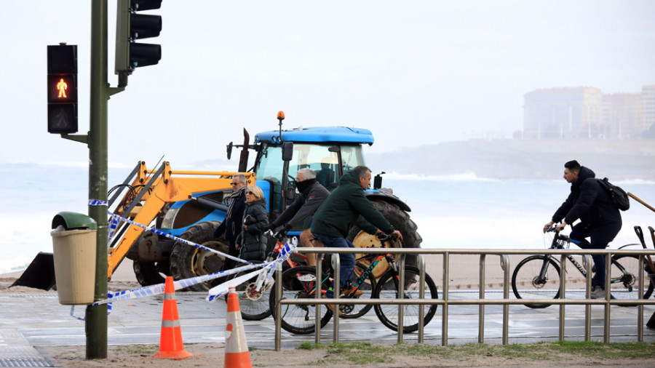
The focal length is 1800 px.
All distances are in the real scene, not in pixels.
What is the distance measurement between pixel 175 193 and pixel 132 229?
1.46 m

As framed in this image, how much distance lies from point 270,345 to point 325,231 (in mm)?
2567

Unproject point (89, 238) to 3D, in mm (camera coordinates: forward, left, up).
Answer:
(14937, 1970, -456)

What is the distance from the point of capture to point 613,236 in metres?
25.2

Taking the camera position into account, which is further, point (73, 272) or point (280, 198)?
point (280, 198)

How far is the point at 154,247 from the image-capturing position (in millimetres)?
27734

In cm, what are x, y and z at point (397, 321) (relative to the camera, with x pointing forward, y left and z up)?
(1886, -74, -144)

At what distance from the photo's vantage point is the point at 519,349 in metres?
17.0

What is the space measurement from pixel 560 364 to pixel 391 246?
11.6 m

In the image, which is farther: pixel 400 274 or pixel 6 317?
pixel 6 317

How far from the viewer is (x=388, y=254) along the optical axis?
65.5 feet

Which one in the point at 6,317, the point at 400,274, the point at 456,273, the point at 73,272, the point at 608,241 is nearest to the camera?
the point at 73,272

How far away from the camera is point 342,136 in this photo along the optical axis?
28625mm

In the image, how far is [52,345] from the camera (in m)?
17.2

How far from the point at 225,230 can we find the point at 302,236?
2.10 meters

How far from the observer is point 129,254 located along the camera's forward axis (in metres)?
27.8

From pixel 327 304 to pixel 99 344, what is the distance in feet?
7.75

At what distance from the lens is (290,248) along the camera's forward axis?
17656 millimetres

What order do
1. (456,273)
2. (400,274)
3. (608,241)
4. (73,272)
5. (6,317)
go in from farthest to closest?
(456,273), (608,241), (6,317), (400,274), (73,272)

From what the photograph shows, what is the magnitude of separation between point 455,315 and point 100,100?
8846mm

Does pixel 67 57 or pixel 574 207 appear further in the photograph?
pixel 574 207

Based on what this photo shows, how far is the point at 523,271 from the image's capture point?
2500cm

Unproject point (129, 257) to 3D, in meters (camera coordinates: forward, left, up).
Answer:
(27.86, 3.06, -1.13)
